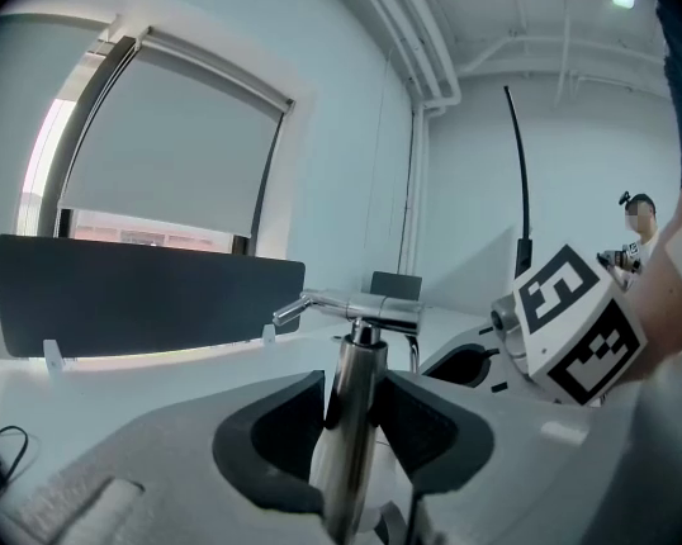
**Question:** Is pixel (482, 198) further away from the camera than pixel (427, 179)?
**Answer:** no

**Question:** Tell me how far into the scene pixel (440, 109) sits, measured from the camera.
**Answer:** ~139.6 cm

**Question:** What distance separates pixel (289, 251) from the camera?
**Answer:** ~66.9 cm

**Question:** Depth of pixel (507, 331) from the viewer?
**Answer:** ~10.6 cm

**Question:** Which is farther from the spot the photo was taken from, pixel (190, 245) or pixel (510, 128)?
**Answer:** pixel (510, 128)

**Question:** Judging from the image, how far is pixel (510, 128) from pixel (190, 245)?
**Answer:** ~247.6 cm

